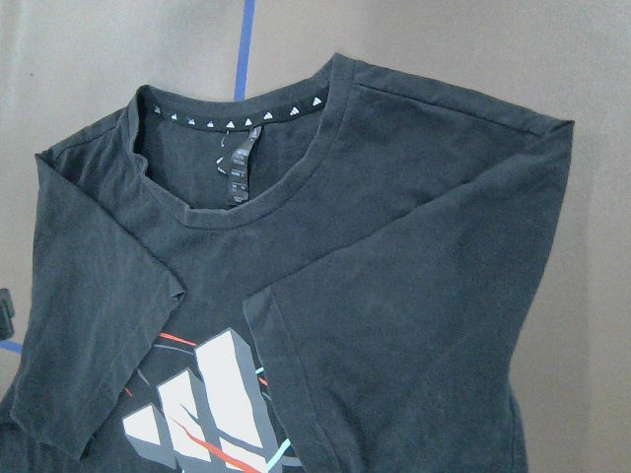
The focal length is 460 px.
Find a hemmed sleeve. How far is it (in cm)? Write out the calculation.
Location: (386, 340)
Edge pixels: (396, 219), (522, 441)
Span in the image = sqrt((522 - 396)^2 + (441 - 219)^2) = 255 px
Real span ≈ 14.3 cm
Depth = focal length * real span / span in the image = 460 * 14.3 / 255 = 25.8 cm
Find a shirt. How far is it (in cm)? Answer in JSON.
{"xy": [288, 276], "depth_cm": 32.1}
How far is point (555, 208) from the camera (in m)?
0.249
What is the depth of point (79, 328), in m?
0.411
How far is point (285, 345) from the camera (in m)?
0.306
